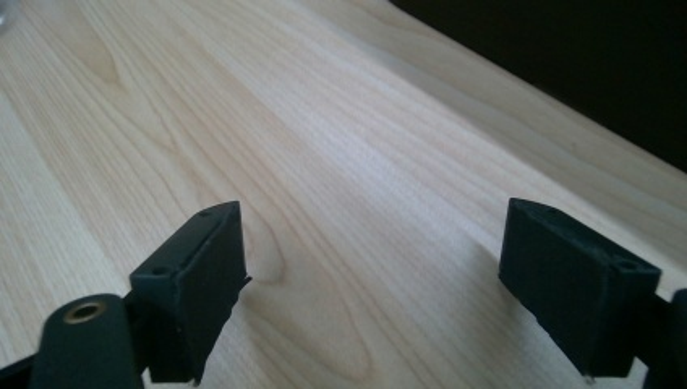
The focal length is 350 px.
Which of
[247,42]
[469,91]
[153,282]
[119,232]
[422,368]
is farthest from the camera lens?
[247,42]

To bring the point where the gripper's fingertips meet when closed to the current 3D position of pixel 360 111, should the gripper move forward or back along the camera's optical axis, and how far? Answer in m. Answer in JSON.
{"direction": "forward", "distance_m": 0.024}

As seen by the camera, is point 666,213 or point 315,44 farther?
point 315,44

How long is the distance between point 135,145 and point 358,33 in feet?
0.345

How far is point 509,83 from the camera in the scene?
139 mm

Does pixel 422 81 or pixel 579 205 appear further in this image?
pixel 422 81

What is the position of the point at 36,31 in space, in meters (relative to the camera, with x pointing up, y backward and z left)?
(0.080, -0.173, 0.151)

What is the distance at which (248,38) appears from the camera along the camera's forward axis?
6.36 inches

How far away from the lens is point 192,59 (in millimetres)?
157

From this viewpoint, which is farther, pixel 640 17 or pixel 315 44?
pixel 315 44

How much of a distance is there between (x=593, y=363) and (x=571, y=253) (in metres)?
0.020

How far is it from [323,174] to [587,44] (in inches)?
3.83

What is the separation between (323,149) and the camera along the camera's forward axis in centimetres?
12.9

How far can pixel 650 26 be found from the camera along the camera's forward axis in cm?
10.0

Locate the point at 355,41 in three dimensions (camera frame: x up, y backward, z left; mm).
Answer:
(68, -156, -6)

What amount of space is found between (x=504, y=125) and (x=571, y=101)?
0.027 m

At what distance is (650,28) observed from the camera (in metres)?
0.100

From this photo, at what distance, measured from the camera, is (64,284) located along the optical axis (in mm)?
110

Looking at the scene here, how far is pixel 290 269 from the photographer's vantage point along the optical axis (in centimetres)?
10.8

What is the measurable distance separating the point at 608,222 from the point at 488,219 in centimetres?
3.7

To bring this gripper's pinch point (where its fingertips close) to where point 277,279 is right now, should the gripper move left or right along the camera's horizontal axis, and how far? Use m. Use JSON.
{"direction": "left", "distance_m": 0.029}

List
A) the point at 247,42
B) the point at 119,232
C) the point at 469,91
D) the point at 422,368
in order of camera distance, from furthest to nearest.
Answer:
the point at 247,42 → the point at 469,91 → the point at 119,232 → the point at 422,368

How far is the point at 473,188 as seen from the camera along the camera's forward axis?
0.387ft

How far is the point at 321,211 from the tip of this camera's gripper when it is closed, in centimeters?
1.7

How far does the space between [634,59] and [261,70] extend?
0.434 ft

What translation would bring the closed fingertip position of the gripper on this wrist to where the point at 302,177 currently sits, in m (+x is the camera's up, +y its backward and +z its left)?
(0.012, -0.012, 0.023)

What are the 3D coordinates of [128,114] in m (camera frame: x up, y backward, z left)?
(0.033, -0.143, 0.088)
